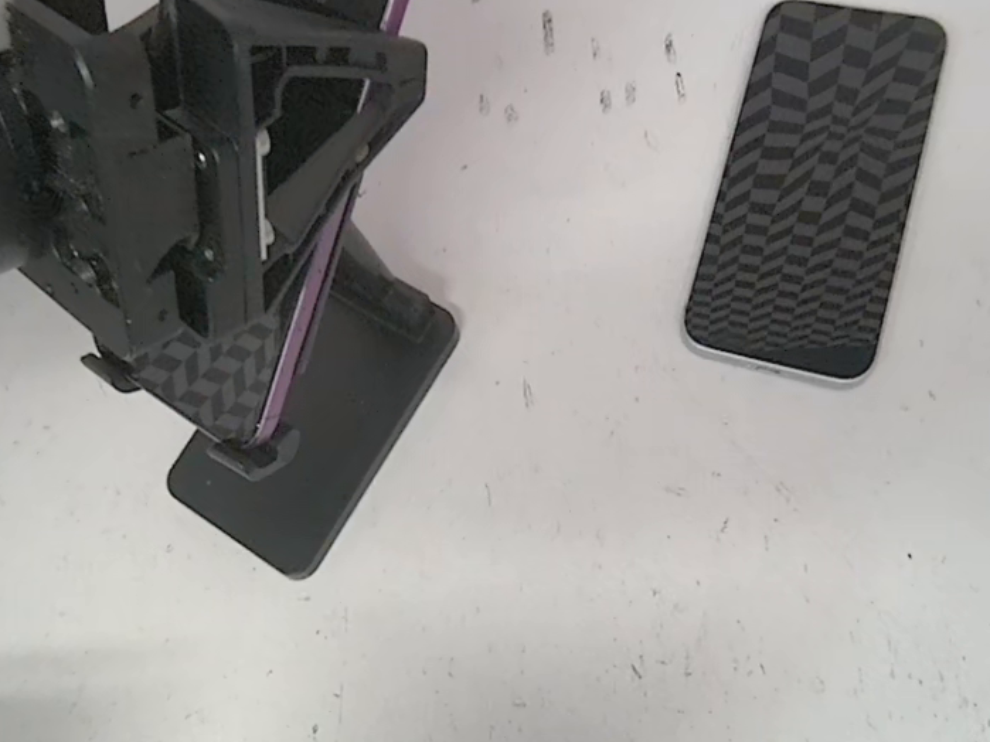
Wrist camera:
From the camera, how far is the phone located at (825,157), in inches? Depth: 15 in.
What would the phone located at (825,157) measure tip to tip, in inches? Around 6 in long.
